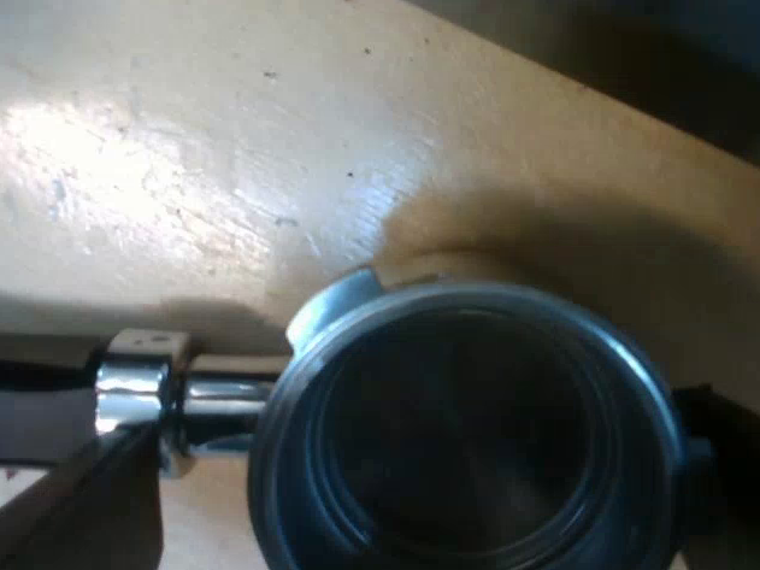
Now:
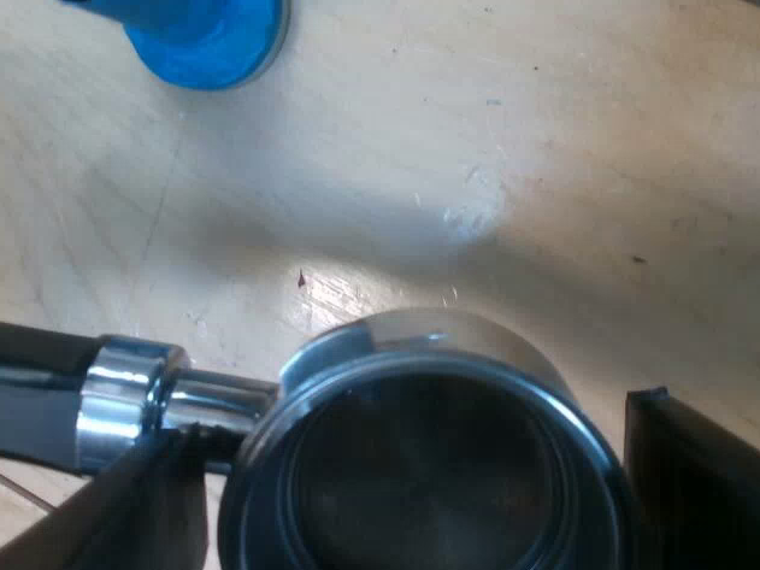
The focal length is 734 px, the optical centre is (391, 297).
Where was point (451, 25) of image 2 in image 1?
[201, 102]
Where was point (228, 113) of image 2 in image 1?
out of view
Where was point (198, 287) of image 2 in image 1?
out of view
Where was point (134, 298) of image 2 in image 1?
out of view
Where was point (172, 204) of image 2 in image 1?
out of view
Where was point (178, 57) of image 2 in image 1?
out of view
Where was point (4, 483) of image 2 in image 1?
out of view
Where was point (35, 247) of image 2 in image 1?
out of view
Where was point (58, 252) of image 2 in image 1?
out of view
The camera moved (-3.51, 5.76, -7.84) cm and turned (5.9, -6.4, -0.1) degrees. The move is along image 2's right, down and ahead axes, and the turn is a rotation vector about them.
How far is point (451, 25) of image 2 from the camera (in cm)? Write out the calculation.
In image 1: (201, 102)
Lens distortion: small
Corrected for the turn = (201, 102) rotated by (-5.9, 6.4, 0.1) degrees = (290, 184)
Parallax in x = 290 - 451 = -161 px
Pixels from centre = 290 - 391 = -101 px
Depth = (focal length * move right - pixels from centre * move ahead) / parallax = (734 * (-3.51) - (-101) * (-7.84)) / (-161) = (-2576.34 - 791.84) / (-161) = -3368.18 / (-161) = 20.9 cm
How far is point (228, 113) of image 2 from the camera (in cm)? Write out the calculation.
In image 1: out of view, so can't triangulate
Depth ~ 23.3 cm
